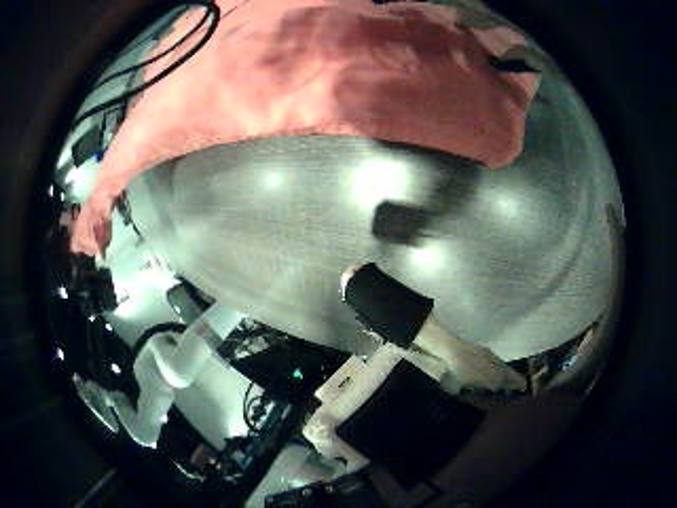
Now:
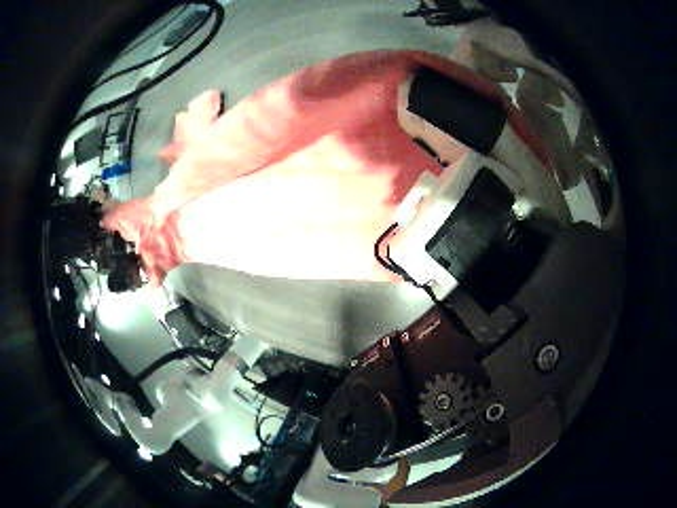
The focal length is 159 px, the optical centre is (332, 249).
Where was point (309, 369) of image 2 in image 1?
[293, 345]
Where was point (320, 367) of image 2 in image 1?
[304, 343]
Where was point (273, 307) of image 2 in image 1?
[208, 239]
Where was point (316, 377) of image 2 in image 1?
[302, 355]
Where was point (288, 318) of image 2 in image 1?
[225, 254]
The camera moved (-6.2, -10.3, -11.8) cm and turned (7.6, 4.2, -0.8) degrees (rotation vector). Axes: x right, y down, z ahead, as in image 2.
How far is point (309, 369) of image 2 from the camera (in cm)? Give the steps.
In image 1: (293, 345)
Lens distortion: too large to triangulate
Depth by eye ≈ 47.6 cm
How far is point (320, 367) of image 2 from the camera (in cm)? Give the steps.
In image 1: (304, 343)
Lens distortion: too large to triangulate
Depth by eye ≈ 47.5 cm
